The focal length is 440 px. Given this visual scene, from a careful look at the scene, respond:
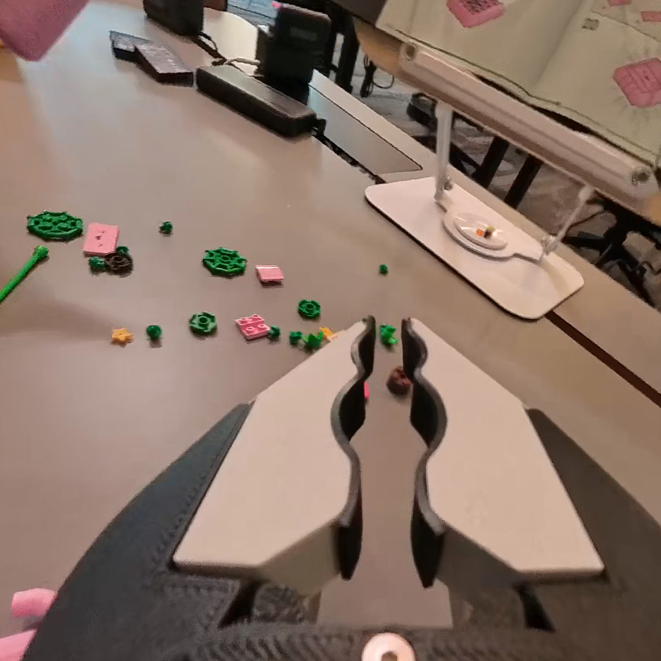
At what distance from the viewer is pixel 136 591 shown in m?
0.062

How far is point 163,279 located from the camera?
0.995ft

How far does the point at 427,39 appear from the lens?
343 mm

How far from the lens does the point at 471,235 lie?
44.2 cm

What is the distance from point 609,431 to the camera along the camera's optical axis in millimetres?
295

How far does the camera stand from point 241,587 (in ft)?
0.200

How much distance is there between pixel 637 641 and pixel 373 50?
0.419 meters

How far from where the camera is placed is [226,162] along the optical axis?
444 millimetres

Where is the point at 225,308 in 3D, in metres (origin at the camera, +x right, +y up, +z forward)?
(-0.065, 0.012, 0.297)

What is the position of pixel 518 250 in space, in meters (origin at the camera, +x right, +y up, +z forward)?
(0.207, 0.085, 0.457)

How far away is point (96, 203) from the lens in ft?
1.136

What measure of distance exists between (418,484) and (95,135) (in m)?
0.441

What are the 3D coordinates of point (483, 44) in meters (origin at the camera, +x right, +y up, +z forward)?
(0.115, 0.207, 0.323)

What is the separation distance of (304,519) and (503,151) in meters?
2.230

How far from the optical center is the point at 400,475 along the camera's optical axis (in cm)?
23.3

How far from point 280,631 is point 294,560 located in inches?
0.52
